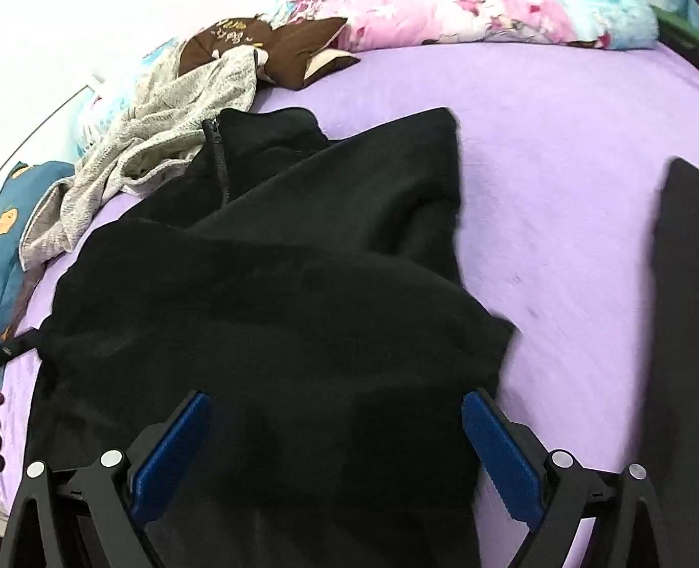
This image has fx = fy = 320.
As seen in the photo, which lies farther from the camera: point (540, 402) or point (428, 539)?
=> point (540, 402)
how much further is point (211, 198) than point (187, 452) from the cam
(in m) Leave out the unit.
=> 0.228
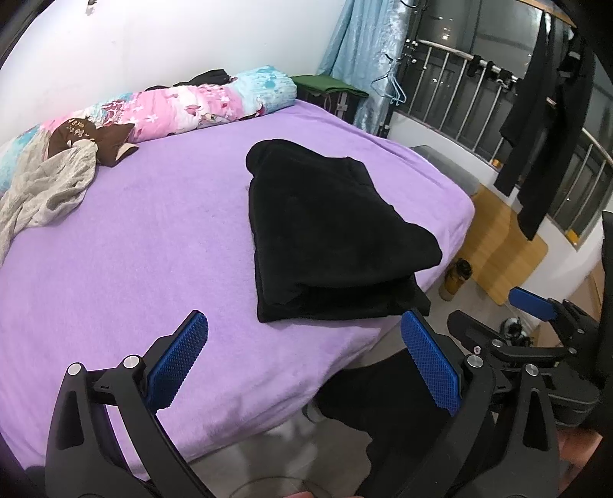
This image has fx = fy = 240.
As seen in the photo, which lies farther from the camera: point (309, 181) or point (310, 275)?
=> point (309, 181)
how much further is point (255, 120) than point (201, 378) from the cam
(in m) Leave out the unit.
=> 0.714
